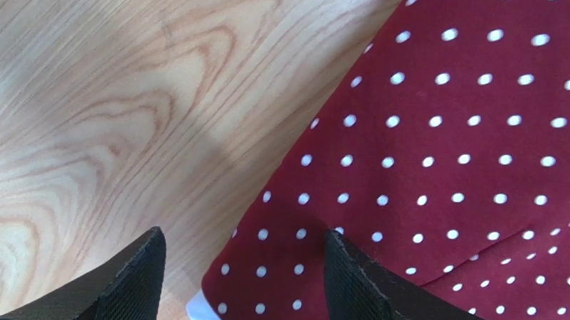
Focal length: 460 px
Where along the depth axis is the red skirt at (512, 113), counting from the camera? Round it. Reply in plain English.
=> From the lens, the red skirt at (512, 113) is about 16 cm away.
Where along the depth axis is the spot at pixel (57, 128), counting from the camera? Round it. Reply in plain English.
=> From the lens, the spot at pixel (57, 128) is about 15 cm away.
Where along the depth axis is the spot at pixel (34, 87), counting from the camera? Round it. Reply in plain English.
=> From the lens, the spot at pixel (34, 87) is about 15 cm away.
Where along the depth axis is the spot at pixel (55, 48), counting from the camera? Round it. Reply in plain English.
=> From the lens, the spot at pixel (55, 48) is about 14 cm away.
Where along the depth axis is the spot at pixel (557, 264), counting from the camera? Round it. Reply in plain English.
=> From the lens, the spot at pixel (557, 264) is about 18 cm away.
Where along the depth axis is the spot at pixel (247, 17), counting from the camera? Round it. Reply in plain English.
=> From the lens, the spot at pixel (247, 17) is about 15 cm away.
